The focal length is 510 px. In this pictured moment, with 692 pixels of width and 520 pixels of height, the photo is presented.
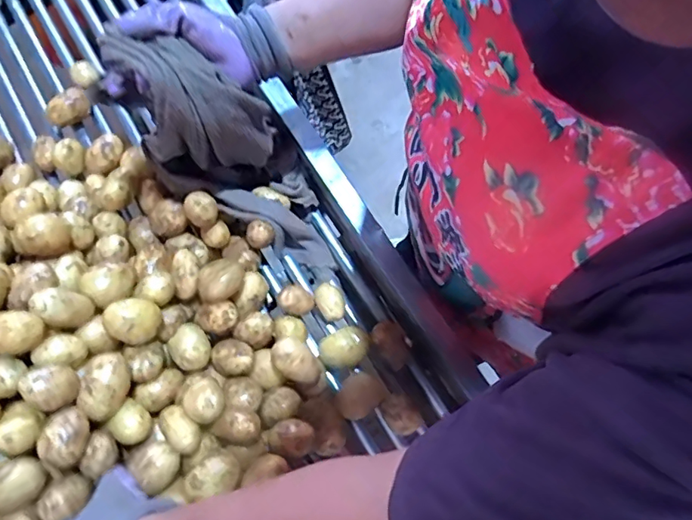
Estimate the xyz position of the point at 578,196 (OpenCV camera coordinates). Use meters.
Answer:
(0.106, -0.029, 0.232)

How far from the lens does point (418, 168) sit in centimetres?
39.9

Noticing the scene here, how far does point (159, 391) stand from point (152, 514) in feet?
0.502

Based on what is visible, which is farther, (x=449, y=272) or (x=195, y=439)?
(x=449, y=272)

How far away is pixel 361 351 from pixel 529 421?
12.35 inches

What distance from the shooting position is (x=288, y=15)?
1.481 ft

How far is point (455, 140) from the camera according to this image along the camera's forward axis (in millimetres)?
307

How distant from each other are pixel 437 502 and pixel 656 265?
148 mm

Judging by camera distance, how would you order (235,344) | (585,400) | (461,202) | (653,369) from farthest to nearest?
(235,344), (461,202), (585,400), (653,369)

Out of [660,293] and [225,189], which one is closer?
[660,293]

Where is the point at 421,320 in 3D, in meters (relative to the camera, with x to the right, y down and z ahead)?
(0.079, 0.063, 0.532)

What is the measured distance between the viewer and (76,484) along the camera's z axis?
0.410 meters

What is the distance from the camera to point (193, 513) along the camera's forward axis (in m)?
0.334

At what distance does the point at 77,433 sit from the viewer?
1.355 feet

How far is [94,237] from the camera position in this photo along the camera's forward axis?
55.7 cm

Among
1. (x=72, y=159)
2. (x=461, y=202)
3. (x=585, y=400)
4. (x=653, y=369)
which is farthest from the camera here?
(x=72, y=159)

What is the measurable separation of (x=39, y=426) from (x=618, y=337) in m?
0.426

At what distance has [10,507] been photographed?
40.7cm

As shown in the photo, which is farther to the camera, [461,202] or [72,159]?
[72,159]

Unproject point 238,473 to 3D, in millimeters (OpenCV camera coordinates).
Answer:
(-95, 187, 448)

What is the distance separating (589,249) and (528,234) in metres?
0.040

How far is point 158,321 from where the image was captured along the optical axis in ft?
1.591

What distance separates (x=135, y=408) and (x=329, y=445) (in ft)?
0.601
